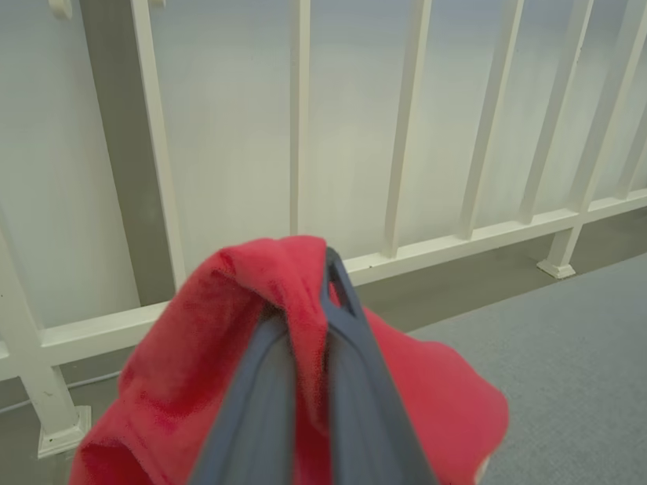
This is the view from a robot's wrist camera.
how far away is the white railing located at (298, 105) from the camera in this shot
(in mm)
About 513mm.
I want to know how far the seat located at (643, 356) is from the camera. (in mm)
Its depth is about 341mm.
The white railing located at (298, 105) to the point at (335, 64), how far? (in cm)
approx 23.5cm
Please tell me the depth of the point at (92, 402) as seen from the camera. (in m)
0.569m or so.
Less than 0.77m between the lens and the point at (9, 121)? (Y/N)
Y
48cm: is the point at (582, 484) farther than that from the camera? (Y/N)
N
